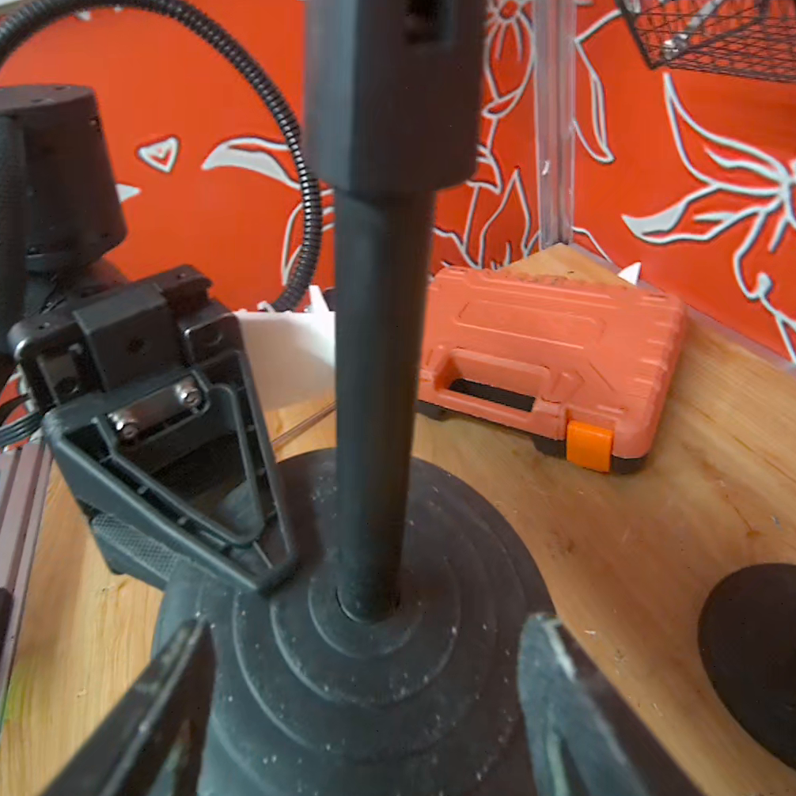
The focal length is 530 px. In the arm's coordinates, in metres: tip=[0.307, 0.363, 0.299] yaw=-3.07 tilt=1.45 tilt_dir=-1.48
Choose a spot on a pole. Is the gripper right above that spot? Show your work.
Pole: pixel (380, 375)
Spot straight below the gripper: (406, 748)
Gap right in the image ≈ 0.008 m, ignoring height (the point only appears left of the landing spot because of the viewpoint)
Gap up in the image ≈ 0.020 m
Image right, in the arm's axes = (cos(yaw), sin(yaw)) = (cos(-3.07), sin(-3.07)) = (-0.997, -0.072)
Image up, in the arm's axes = (-sin(yaw), cos(yaw)) = (0.072, -0.997)
Move = gap right · image right + gap up · image up = 0.008 · (-0.997, -0.072) + 0.020 · (0.072, -0.997) = (-0.007, -0.021) m
New position = tip + move = (0.307, 0.363) + (-0.007, -0.021) = (0.300, 0.342) m
Distance to move = √((-0.007)² + (-0.021)²) = 0.022 m
Lined up (within 0.02 m)? 0.022 ≥ 0.02, so no
